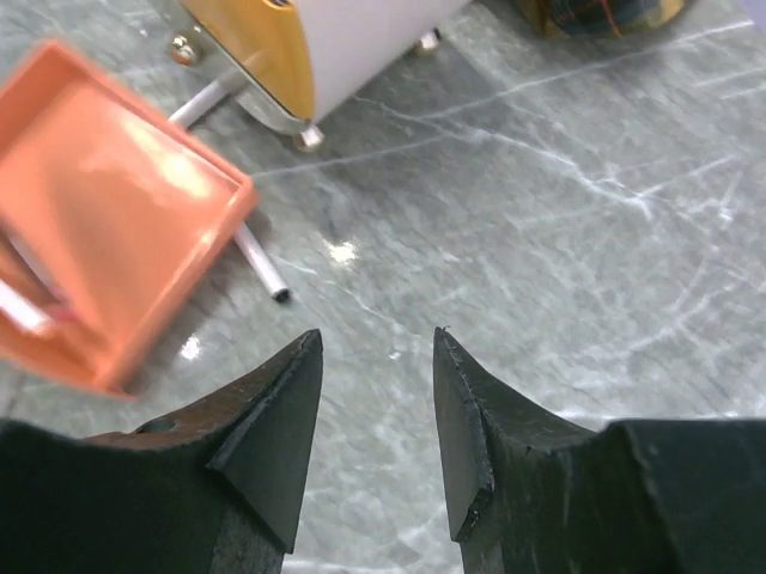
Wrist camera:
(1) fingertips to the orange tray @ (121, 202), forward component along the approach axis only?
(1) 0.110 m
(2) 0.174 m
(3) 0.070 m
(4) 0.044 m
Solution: 2
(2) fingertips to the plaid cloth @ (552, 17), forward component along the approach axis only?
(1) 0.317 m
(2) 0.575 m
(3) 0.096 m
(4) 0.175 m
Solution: 1
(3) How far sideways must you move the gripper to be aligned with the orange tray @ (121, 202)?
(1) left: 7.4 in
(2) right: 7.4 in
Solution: 1
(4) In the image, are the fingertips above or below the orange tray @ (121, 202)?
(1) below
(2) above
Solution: 1
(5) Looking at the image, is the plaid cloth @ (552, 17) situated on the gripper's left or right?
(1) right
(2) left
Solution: 1
